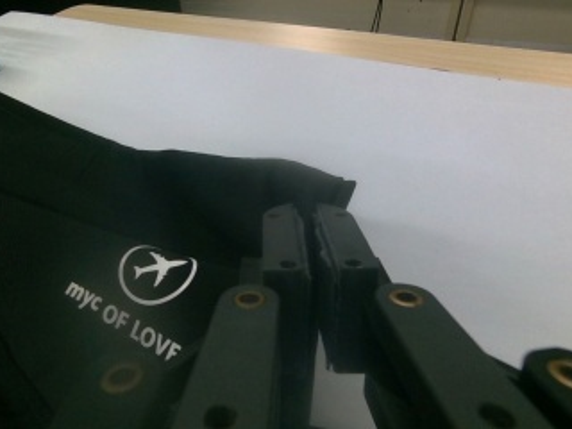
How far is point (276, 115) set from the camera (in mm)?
269

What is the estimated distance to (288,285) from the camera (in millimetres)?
77

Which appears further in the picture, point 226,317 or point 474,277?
point 474,277

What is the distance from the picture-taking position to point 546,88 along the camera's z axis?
26.4cm

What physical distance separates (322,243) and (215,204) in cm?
6.9

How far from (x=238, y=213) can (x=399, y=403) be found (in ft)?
0.304

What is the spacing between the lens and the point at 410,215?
0.196 m

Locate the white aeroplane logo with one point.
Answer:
(154, 272)

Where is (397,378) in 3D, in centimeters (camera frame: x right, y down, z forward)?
(1.8, 2.7, 6.5)

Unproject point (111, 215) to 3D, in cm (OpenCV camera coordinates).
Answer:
(-7.8, 0.0, 17.1)

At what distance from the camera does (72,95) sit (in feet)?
1.041

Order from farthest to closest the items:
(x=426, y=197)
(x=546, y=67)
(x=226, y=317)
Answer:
(x=546, y=67)
(x=426, y=197)
(x=226, y=317)

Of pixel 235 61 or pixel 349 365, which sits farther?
pixel 235 61

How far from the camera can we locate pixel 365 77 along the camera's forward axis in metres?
0.294

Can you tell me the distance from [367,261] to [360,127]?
18.7 cm

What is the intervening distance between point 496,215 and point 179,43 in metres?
0.319

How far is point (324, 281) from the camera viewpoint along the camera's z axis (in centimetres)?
8.3

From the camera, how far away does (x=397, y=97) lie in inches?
10.67
